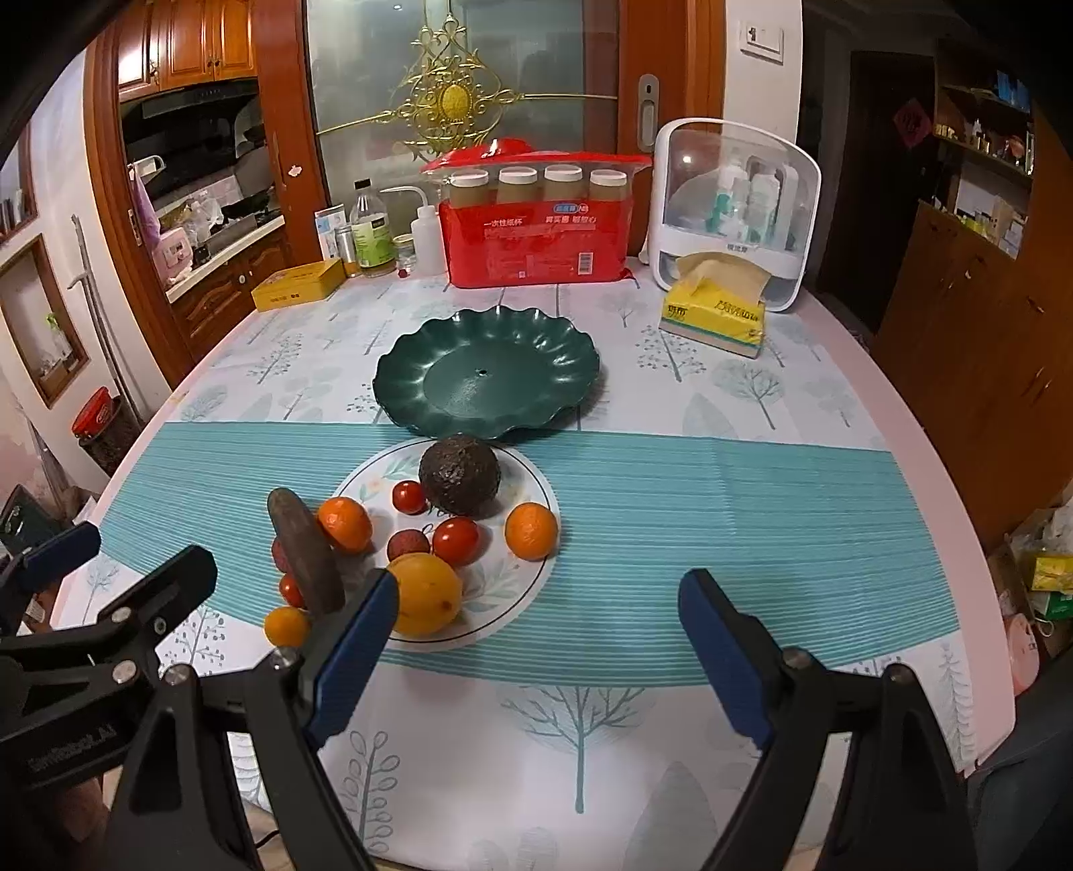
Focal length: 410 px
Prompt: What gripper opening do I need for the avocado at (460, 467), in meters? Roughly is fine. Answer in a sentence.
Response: Measured across, the avocado at (460, 467) comes to 0.06 meters.

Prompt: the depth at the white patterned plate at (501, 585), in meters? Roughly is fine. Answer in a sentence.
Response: From the lens, the white patterned plate at (501, 585) is about 0.28 meters away.

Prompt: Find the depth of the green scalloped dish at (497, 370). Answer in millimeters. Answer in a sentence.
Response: The distance from the camera to the green scalloped dish at (497, 370) is 439 millimeters.

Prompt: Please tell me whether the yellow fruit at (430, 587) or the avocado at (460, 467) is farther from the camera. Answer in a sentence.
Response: For the yellow fruit at (430, 587) versus the avocado at (460, 467), the deeper object is the avocado.

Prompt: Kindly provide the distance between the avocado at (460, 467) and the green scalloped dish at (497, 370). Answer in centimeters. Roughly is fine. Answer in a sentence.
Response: The avocado at (460, 467) and the green scalloped dish at (497, 370) sit about 19 centimeters from each other.

